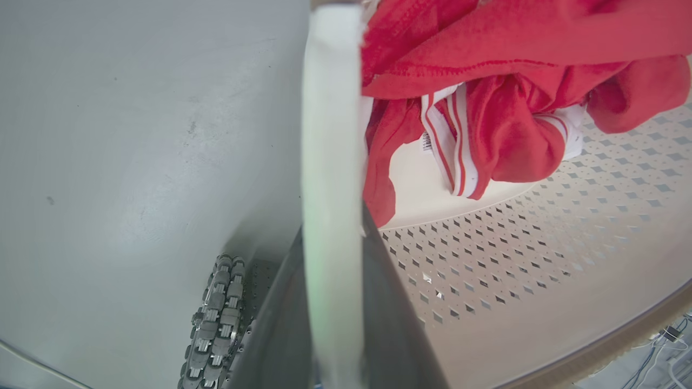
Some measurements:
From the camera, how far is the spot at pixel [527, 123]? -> About 7.4 in.
